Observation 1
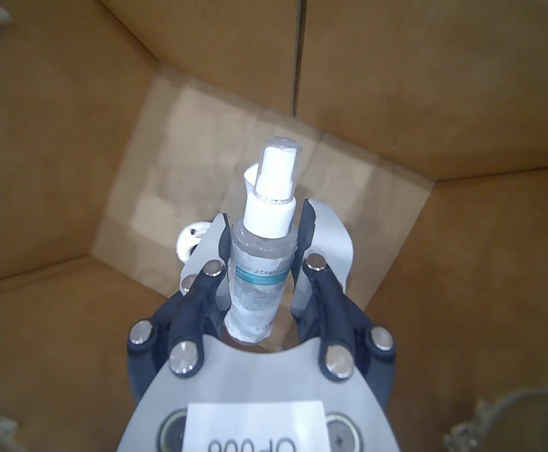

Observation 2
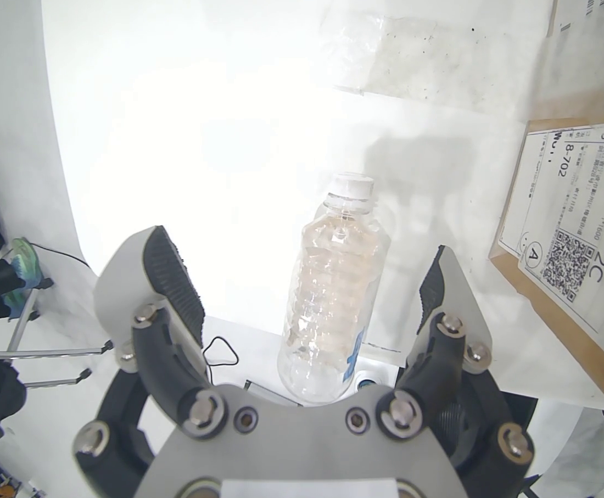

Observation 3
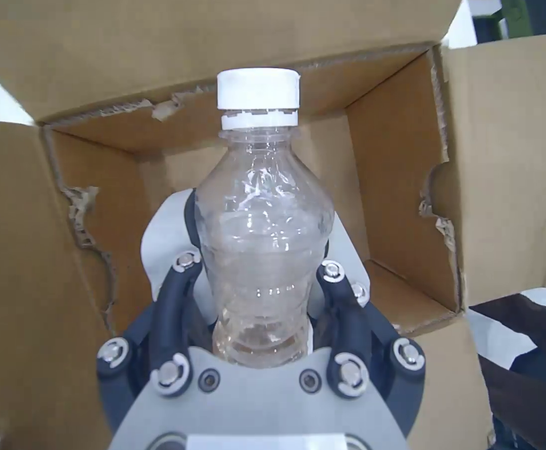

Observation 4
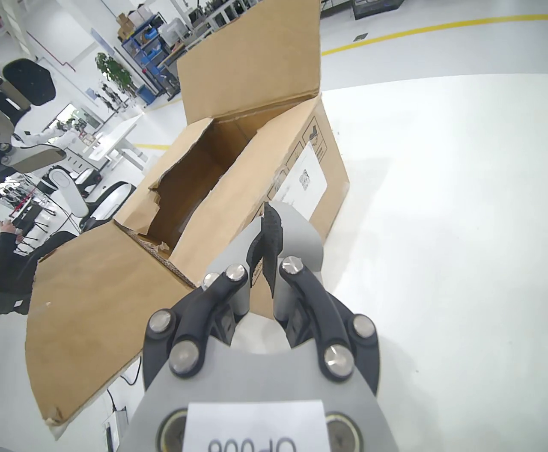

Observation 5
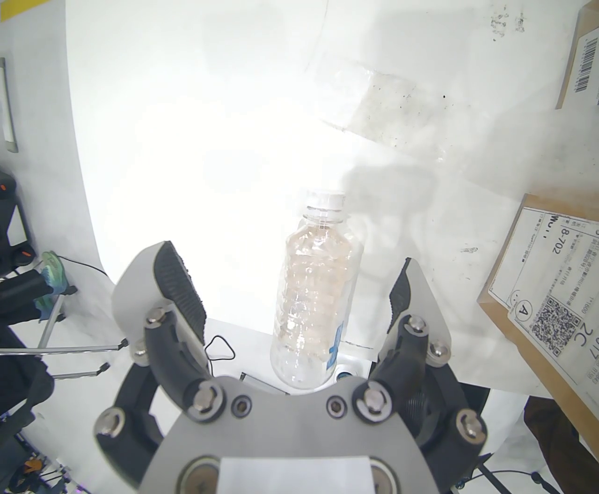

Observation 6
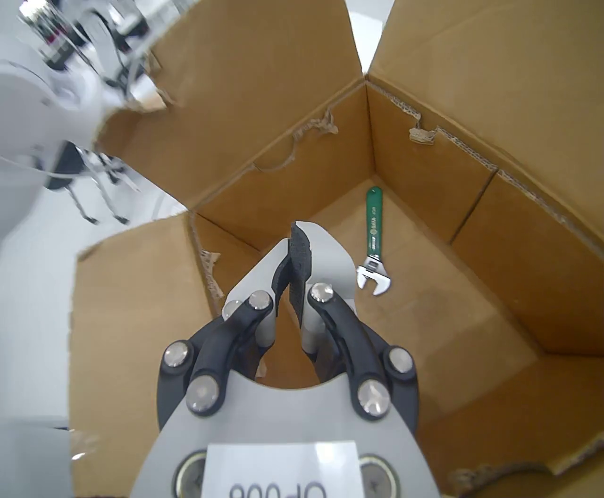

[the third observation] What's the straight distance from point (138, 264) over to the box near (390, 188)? 292 mm
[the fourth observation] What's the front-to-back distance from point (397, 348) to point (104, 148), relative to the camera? 1761 mm
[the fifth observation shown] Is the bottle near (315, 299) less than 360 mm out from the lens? Yes
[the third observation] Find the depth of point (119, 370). 66 mm
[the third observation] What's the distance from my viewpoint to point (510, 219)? 202 mm
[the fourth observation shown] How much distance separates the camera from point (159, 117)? 4432 mm
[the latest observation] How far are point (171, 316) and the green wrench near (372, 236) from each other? 247 mm
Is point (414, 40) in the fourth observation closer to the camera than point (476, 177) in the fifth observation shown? No
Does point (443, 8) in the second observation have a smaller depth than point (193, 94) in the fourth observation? Yes
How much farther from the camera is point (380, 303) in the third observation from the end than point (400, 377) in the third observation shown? 161 mm
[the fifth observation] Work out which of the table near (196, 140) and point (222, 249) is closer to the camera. The table near (196, 140)
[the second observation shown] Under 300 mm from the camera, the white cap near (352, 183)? Yes
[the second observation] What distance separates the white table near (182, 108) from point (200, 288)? 177 mm
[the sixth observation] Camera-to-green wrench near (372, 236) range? 303 mm
